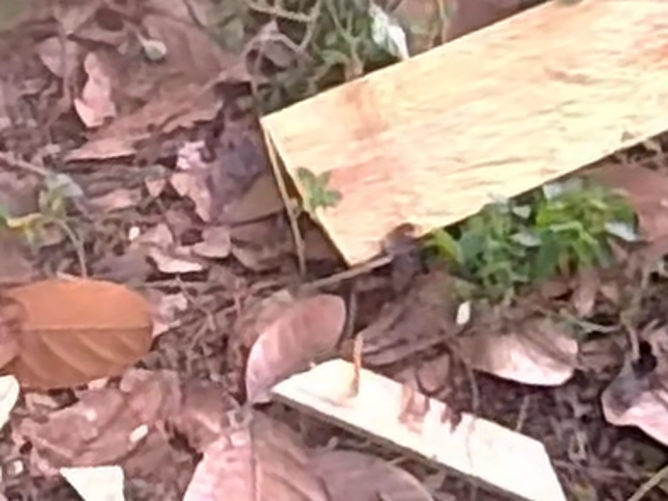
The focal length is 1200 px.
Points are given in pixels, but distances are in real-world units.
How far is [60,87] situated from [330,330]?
9.30 inches

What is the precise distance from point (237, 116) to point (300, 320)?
147mm

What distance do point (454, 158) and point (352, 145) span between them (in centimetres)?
6.0

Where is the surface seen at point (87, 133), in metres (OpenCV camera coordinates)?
(-0.151, -0.071, 0.731)

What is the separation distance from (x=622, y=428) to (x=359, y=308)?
0.16 meters

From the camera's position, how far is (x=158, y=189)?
715 millimetres

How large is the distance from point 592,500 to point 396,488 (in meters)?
0.10

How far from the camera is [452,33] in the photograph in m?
0.76

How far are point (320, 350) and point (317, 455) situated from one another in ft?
0.20

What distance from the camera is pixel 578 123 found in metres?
0.74

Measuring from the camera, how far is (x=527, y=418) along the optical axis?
65.2 centimetres

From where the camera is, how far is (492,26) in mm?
765

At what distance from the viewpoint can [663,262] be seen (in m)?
0.70

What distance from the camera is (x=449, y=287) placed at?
68.0cm

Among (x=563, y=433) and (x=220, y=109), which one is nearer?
(x=563, y=433)

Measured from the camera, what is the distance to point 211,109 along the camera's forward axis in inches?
29.37

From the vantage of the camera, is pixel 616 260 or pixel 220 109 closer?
pixel 616 260

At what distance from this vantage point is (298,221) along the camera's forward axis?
70.2 centimetres

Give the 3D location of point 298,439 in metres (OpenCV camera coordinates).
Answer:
(-0.020, 0.102, 0.640)

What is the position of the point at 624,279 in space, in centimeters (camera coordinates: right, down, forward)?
(15.9, 1.7, 68.2)
